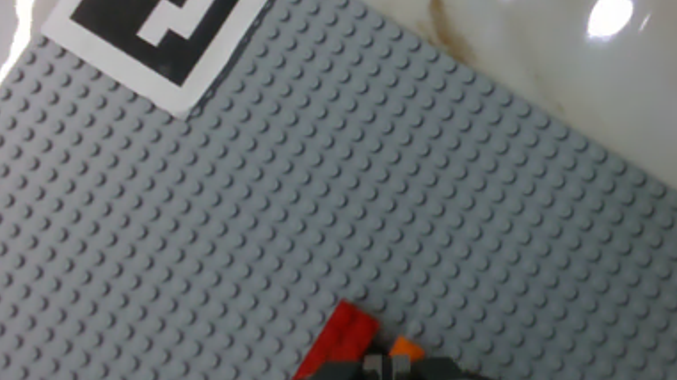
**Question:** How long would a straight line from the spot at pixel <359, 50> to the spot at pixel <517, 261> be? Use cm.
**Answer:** about 9.7 cm

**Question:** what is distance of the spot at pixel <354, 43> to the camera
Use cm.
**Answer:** about 29.9 cm

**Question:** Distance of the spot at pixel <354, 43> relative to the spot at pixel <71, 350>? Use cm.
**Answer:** about 15.1 cm

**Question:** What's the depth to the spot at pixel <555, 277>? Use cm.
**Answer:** about 28.3 cm

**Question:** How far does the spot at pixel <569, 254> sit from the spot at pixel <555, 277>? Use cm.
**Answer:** about 1.0 cm

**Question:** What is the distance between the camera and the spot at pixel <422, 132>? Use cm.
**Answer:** about 29.3 cm

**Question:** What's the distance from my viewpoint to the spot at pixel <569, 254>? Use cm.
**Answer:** about 28.5 cm

